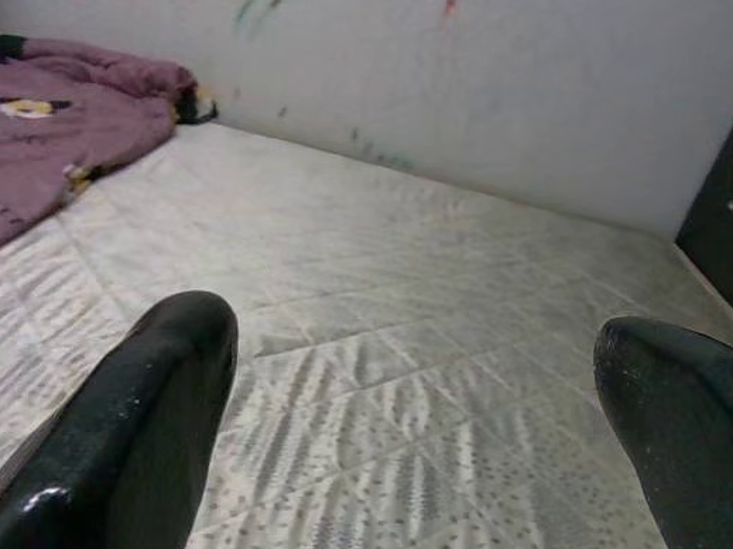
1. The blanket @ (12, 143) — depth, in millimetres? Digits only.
992
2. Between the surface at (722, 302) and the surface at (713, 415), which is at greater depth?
surface at (722, 302)
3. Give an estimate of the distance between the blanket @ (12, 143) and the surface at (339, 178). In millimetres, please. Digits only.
607
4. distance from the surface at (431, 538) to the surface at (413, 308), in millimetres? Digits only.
393
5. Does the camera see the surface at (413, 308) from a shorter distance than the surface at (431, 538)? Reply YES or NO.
NO
